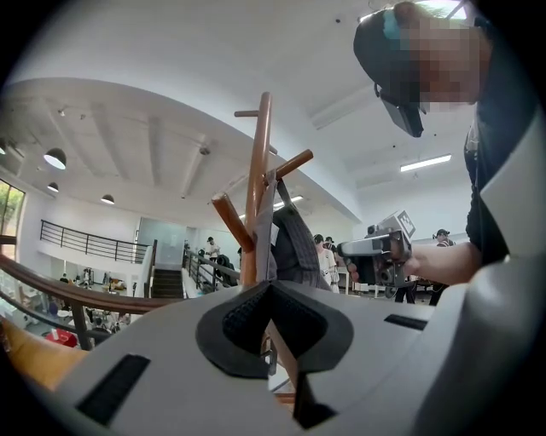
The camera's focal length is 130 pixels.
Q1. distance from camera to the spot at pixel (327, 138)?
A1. 223 centimeters.

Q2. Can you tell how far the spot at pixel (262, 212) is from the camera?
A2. 16 centimeters.

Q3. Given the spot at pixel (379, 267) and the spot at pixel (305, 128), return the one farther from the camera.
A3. The spot at pixel (305, 128).

